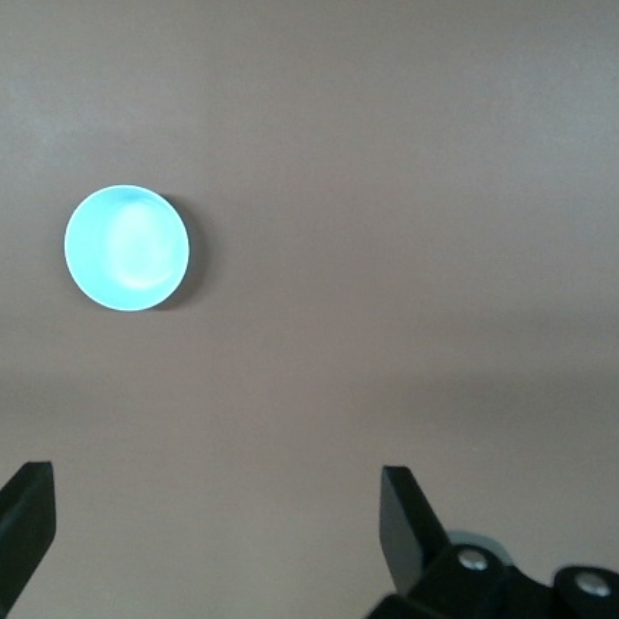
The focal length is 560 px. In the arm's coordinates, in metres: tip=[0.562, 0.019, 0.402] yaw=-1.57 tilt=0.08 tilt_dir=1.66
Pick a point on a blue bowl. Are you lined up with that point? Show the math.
Blue bowl: at (127, 239)
Going straight down, the gripper lands at: (275, 287)
Offset right in the image ≈ -0.149 m
Offset up in the image ≈ 0.049 m
Image right, in the arm's axes = (cos(yaw), sin(yaw)) = (cos(-1.57), sin(-1.57)) = (0.001, -1.000)
Image up, in the arm's axes = (-sin(yaw), cos(yaw)) = (1.000, 0.001)
Move = offset right * image right + offset up * image up = -0.149 * (0.001, -1.000) + 0.049 * (1.000, 0.001) = (0.049, 0.149) m
Target = tip + move = (0.562, 0.019) + (0.049, 0.149) = (0.611, 0.168) m
Distance to move = sqrt(0.049^2 + 0.149^2) = 0.157 m
Lined up (within 0.02 m)? 0.157 >= 0.02, so no
